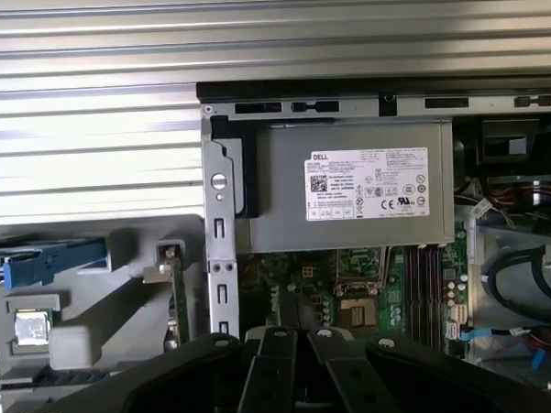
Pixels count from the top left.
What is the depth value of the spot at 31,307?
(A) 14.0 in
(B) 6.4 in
A

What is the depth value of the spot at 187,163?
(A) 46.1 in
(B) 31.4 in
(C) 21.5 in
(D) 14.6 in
D

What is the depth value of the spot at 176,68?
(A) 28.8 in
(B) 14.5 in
B

